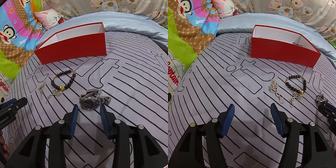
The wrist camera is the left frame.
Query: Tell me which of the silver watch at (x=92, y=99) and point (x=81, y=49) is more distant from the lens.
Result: point (x=81, y=49)
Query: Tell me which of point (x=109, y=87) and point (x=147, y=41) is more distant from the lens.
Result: point (x=147, y=41)
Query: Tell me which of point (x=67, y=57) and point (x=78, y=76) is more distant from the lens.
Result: point (x=67, y=57)
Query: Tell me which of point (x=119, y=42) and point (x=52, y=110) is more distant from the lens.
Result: point (x=119, y=42)
